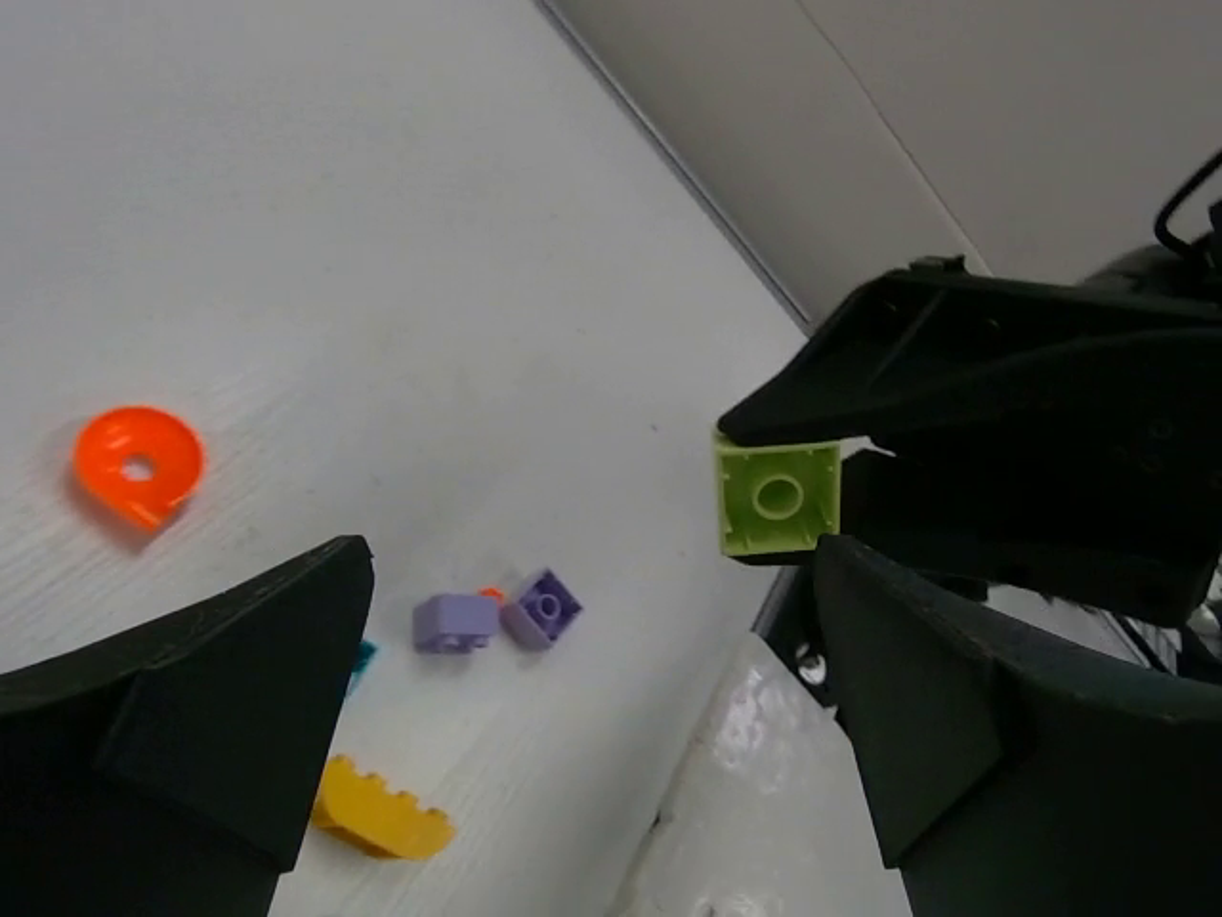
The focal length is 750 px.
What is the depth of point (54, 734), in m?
0.068
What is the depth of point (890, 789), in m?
0.110
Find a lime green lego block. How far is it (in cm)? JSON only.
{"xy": [778, 491], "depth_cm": 19.9}
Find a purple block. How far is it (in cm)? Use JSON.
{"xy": [451, 621], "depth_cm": 35.2}
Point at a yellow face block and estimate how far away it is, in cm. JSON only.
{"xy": [384, 822], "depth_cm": 30.2}
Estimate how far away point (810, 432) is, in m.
0.189
